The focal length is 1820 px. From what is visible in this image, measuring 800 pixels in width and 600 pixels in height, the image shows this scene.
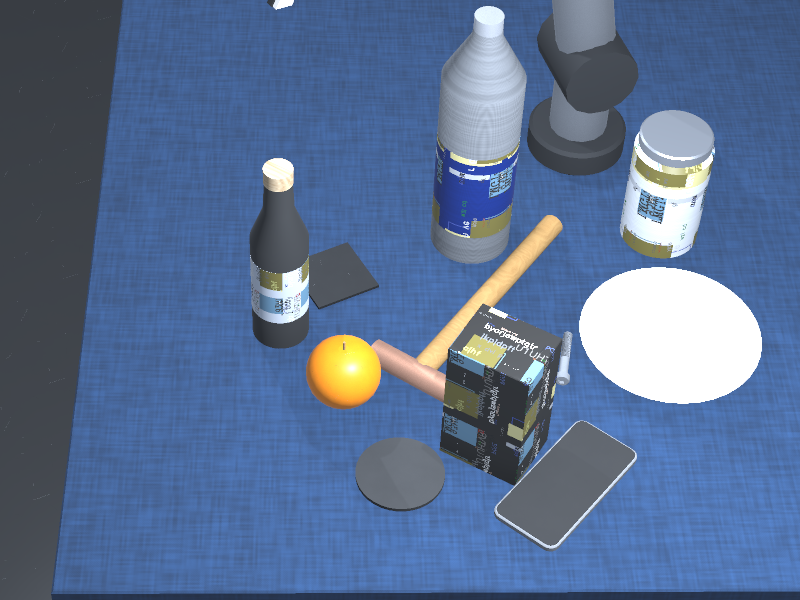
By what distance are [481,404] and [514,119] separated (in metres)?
0.317

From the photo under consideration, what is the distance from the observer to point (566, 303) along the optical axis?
1.978 meters

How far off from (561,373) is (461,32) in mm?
581

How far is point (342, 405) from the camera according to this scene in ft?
6.018

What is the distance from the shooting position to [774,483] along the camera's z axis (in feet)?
5.973

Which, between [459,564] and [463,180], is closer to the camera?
[459,564]

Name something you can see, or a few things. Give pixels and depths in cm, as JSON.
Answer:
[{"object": "coaster", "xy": [400, 474], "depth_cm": 180.6}, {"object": "hammer", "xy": [488, 293], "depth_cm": 194.9}]

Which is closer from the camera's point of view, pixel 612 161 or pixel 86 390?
pixel 86 390

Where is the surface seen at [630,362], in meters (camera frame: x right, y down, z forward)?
(0.243, 0.066, 1.918)

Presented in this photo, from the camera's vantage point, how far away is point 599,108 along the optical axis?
6.733 feet

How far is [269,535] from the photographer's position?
1.755 metres

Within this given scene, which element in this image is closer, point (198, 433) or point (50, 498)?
point (198, 433)

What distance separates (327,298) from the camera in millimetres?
1965

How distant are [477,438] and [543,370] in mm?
115

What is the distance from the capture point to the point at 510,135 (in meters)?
1.890

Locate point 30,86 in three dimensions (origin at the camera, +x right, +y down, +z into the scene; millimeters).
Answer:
(-639, -369, 3148)

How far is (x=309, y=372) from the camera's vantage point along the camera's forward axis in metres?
1.836

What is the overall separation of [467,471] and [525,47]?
673 mm
